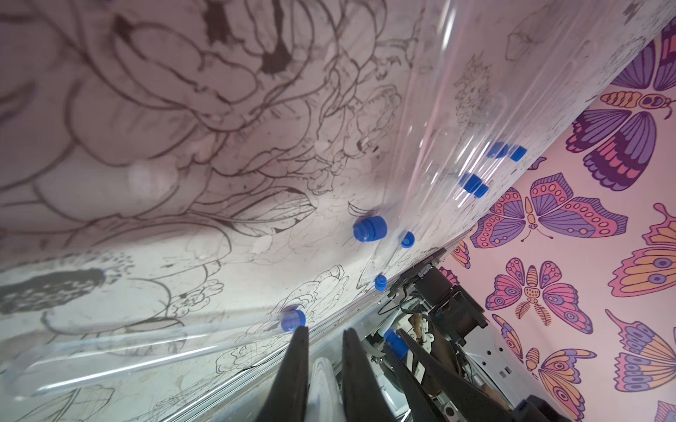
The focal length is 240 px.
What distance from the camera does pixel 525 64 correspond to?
16.0 cm

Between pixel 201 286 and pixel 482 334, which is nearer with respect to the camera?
pixel 201 286

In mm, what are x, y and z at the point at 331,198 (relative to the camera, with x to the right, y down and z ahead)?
(2, -4, 123)

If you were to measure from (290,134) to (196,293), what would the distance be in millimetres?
80

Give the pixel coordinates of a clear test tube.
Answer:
[321,384]

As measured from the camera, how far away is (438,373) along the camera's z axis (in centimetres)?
16.8

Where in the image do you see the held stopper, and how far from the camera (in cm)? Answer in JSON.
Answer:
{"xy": [395, 341], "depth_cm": 20.0}

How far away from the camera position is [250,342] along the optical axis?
189 mm

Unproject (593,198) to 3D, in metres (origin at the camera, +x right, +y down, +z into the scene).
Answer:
(0.593, -0.016, 0.524)

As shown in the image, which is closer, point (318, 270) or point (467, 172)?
point (318, 270)

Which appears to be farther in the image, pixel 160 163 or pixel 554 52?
pixel 554 52

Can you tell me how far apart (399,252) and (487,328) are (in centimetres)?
25.3

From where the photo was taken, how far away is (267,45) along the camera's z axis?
0.059 metres

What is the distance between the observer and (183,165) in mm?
66

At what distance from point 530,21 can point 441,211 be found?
203 millimetres

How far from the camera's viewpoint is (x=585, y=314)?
55.6 cm

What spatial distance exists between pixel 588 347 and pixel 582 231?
0.262 meters

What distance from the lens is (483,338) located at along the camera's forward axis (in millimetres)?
405

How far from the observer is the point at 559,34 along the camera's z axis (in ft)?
0.528
